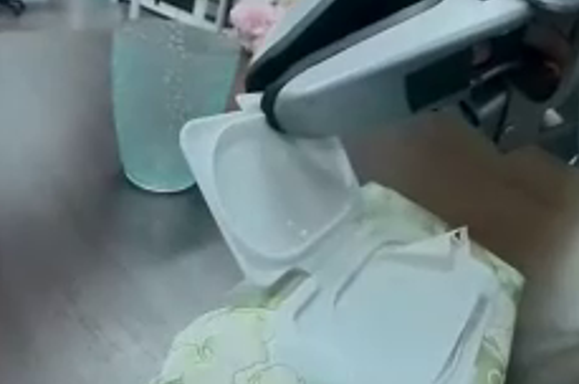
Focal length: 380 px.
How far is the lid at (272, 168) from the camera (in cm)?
14.3
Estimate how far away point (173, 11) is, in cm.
398.7
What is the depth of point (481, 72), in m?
0.149
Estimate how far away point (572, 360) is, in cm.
22.7
